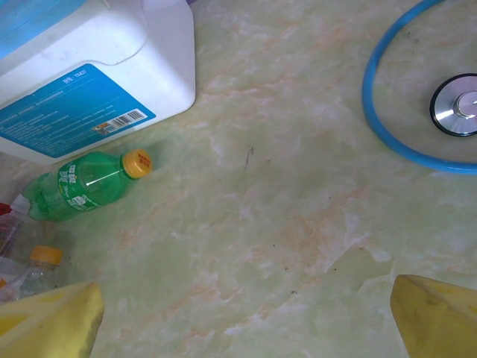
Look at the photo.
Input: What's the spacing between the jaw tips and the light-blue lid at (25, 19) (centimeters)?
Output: The gap is 24.7 centimeters.
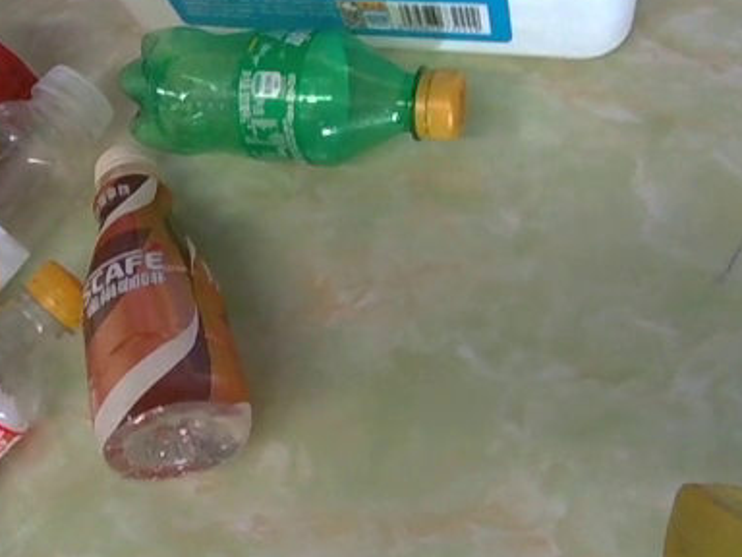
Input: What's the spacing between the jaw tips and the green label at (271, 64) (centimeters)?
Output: The gap is 25.8 centimeters.
